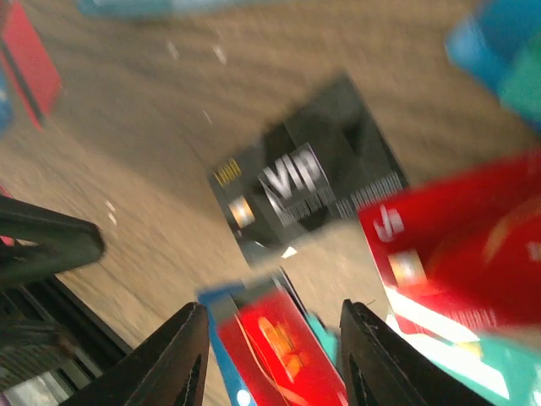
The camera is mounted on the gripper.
Give me the in-plane correction for aiming the gripper at the red VIP card seen at x=282, y=364. Answer in a sentence.
Shift 0.2 in right and 2.6 in down.
Measure the sideways offset of the black VIP card seen at x=325, y=164 from the jaws. Tell me briefly.
Looks like 0.8 in right.
How much approach distance remains between the fingertips and the red VIP card seen at x=282, y=364? Tell me briefly.
1.6 in or so.
